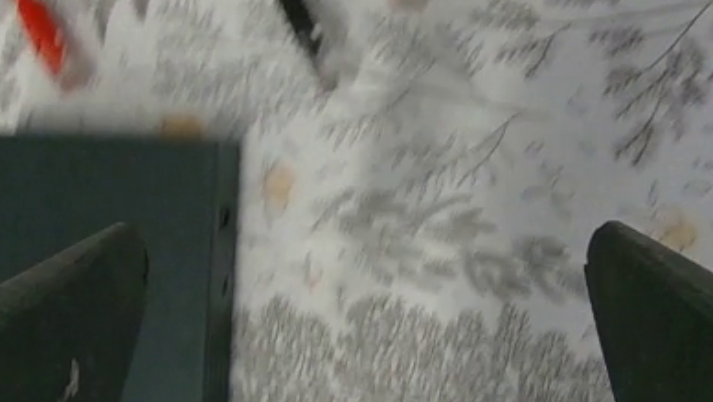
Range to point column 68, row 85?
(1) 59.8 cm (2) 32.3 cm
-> (2) 32.3 cm
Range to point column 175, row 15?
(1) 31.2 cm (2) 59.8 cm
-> (1) 31.2 cm
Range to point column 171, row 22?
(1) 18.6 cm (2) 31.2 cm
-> (2) 31.2 cm
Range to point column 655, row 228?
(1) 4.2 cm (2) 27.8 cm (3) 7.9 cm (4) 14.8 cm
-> (2) 27.8 cm
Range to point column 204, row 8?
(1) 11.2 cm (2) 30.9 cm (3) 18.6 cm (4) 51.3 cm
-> (2) 30.9 cm
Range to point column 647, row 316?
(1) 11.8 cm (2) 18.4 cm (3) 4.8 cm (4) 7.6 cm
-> (1) 11.8 cm
